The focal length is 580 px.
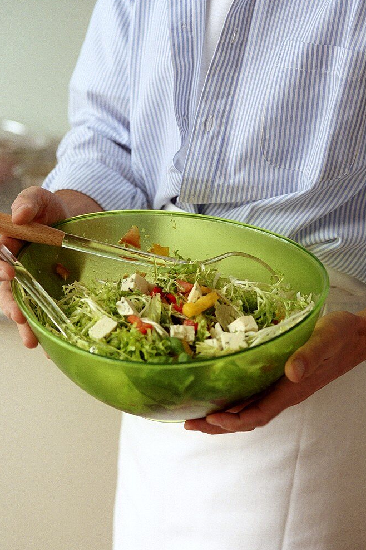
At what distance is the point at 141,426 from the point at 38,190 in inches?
16.0

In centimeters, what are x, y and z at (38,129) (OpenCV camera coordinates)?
(-55, -55, 218)

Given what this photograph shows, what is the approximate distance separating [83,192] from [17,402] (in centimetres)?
67

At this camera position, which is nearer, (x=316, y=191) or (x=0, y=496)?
(x=316, y=191)

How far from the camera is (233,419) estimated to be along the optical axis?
0.66 metres

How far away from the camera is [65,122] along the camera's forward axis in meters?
2.17

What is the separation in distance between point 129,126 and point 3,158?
1.11m

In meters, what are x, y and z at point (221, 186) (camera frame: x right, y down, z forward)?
(0.06, -0.13, 0.86)

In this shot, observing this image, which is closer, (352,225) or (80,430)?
(352,225)

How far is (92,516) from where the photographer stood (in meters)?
1.50

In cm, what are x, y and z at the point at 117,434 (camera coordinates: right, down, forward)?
(-16, 40, 144)

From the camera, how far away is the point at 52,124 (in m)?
2.17

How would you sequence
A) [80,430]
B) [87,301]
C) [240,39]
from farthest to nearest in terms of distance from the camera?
[80,430] → [240,39] → [87,301]

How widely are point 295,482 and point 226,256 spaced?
34 centimetres

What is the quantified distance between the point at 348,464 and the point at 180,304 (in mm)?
390

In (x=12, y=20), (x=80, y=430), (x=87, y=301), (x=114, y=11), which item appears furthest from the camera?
(x=12, y=20)

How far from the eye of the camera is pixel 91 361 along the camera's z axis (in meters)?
0.57

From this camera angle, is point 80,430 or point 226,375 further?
point 80,430

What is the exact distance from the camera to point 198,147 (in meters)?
0.85

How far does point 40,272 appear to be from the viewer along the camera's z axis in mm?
776

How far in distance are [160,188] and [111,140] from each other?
177mm

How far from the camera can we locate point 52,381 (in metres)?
1.40

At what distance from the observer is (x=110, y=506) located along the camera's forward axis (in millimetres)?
1488
